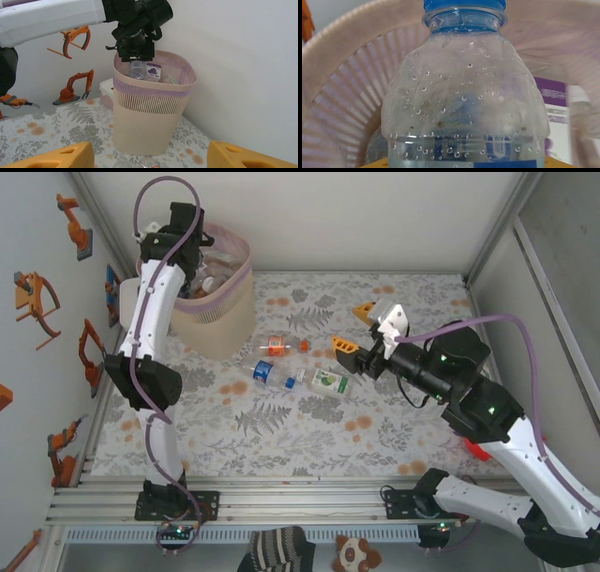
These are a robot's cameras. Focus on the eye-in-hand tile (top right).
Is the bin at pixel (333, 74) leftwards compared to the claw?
yes
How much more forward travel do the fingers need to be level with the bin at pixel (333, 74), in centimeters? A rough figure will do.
The approach depth from the fingertips to the bin at pixel (333, 74) is about 3 centimeters.
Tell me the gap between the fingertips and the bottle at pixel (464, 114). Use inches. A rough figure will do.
The gap between the jaw tips and the bottle at pixel (464, 114) is about 2 inches.
